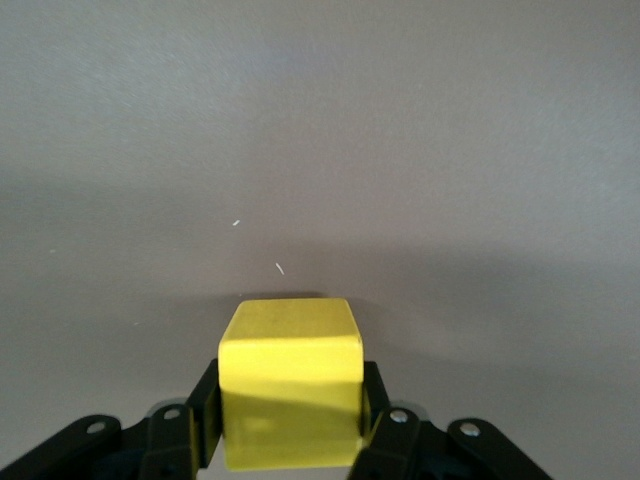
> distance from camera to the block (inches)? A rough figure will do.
5
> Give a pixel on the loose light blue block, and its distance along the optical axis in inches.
Not visible
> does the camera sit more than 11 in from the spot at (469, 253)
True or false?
False
